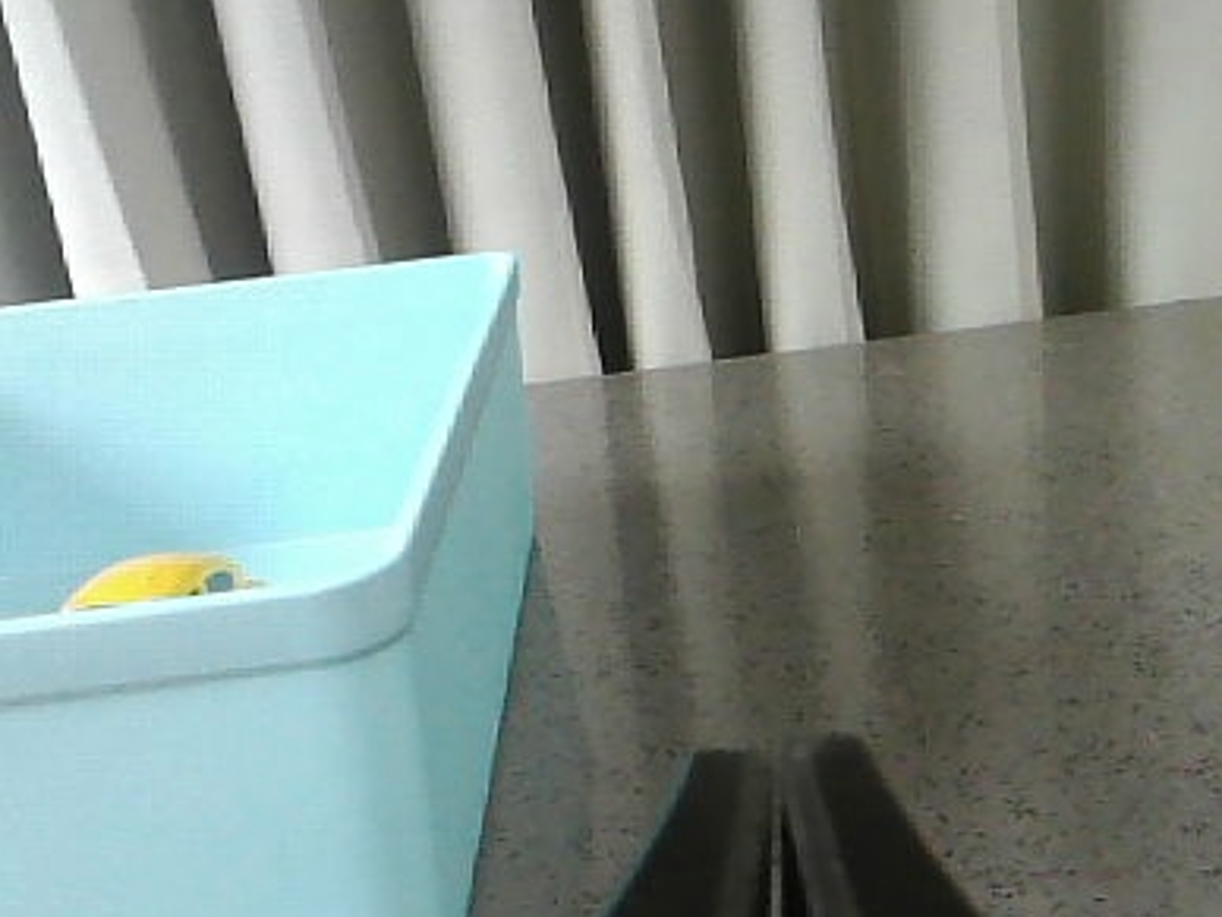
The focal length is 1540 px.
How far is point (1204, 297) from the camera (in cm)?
79.1
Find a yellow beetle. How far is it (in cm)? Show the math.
Location: (165, 575)
Endpoints: (81, 586), (237, 567)
Size in pixels = √((237 − 81)² + (586 − 567)²) = 157 px
Real size ≈ 4.7 cm
Depth = focal length × real size ÷ size in pixels = 1540 × 4.7 ÷ 157 = 46.1 cm
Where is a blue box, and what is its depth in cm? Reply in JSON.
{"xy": [165, 833], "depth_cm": 27.9}
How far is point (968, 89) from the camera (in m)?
0.747
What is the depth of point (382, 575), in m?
0.269
